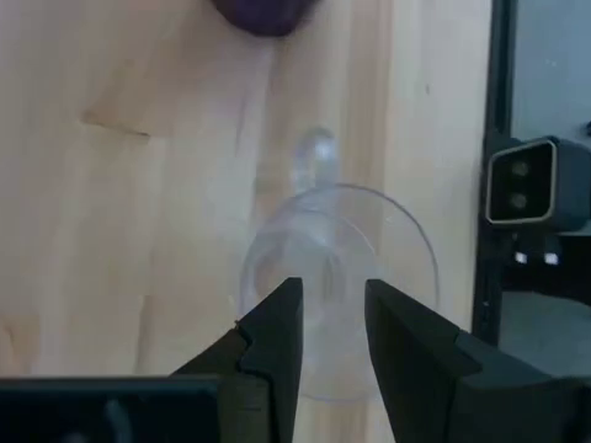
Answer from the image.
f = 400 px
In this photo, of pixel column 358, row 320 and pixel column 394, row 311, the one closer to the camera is pixel column 394, row 311.
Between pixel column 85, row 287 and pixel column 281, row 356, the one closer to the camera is pixel column 281, row 356.
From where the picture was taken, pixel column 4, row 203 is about 179 mm away.
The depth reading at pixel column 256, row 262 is 211 mm.
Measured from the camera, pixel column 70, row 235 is 186 mm away.
